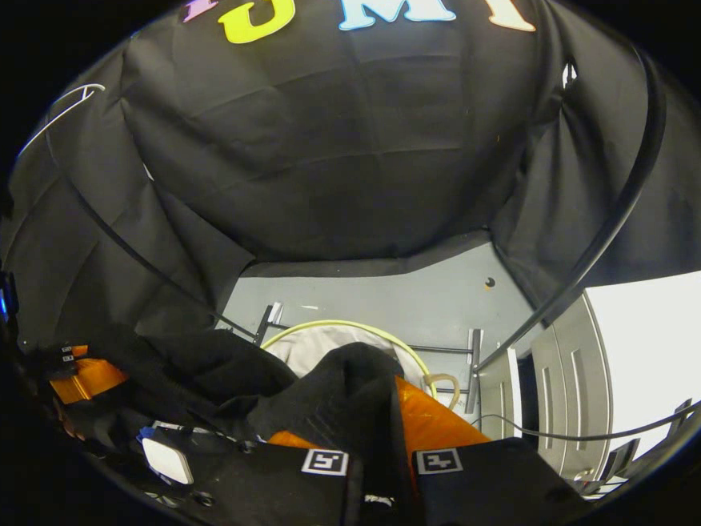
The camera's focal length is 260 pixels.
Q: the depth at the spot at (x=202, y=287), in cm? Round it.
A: roughly 113 cm
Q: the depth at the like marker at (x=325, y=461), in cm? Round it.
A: roughly 6 cm
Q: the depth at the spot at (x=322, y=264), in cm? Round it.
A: roughly 123 cm
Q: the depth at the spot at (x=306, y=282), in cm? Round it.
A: roughly 118 cm
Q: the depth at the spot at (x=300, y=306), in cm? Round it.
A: roughly 110 cm
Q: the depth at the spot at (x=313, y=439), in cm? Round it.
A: roughly 7 cm
